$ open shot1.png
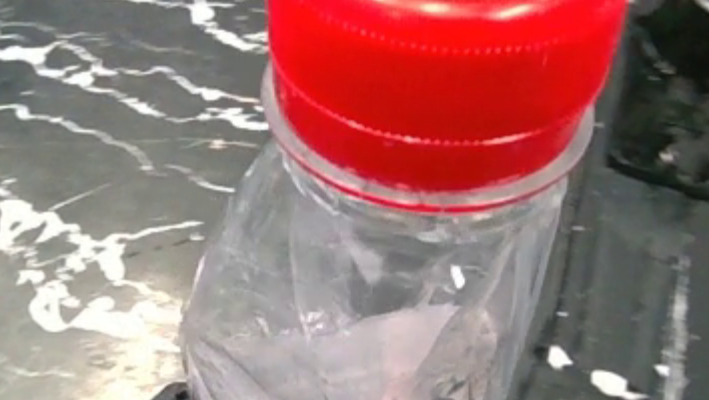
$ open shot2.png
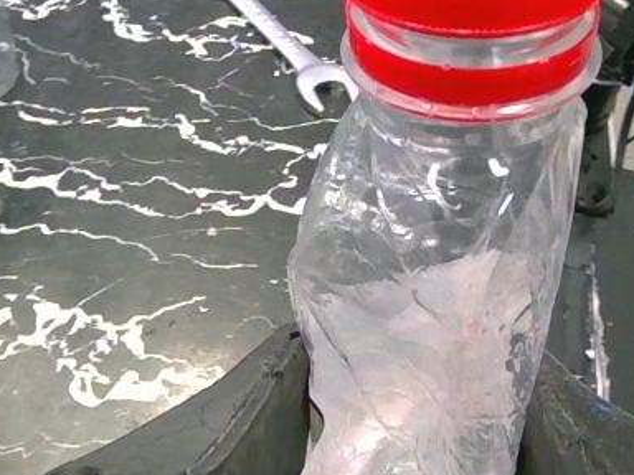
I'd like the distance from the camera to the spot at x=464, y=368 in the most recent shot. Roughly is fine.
4 in

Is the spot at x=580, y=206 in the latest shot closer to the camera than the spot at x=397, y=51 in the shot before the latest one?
no

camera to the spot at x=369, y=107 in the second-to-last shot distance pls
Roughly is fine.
3 in

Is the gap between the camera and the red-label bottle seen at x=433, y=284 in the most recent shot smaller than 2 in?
no

